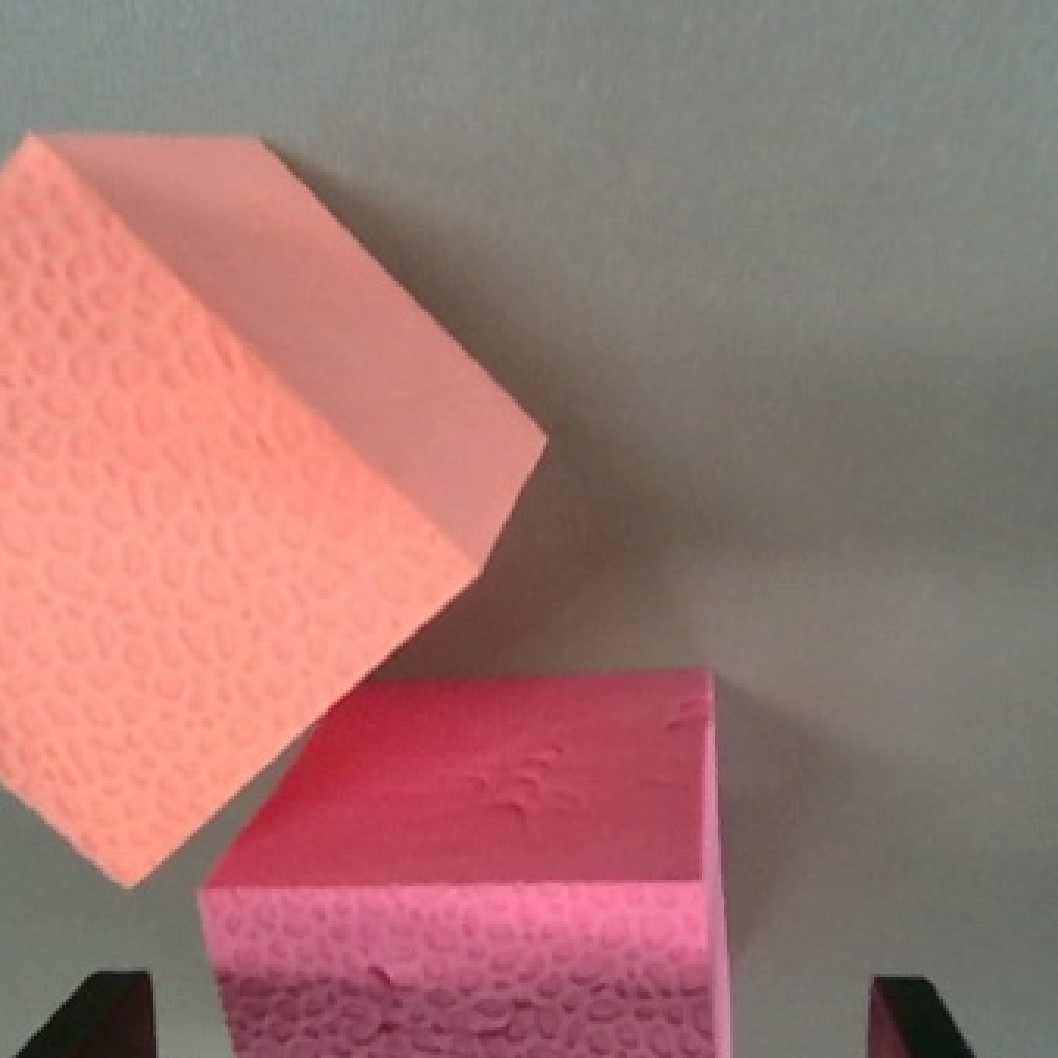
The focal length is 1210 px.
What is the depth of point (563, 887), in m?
0.13
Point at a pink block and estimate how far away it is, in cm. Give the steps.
Pixel: (463, 925)
Edge pixels: (223, 994), (725, 974)
Apparent span = sqrt((725 - 223)^2 + (994 - 974)^2) = 502 px
Actual span: about 5.8 cm
Depth = focal length * actual span / apparent span = 1210 * 5.8 / 502 = 14.0 cm
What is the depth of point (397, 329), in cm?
15.7
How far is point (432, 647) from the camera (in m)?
0.19
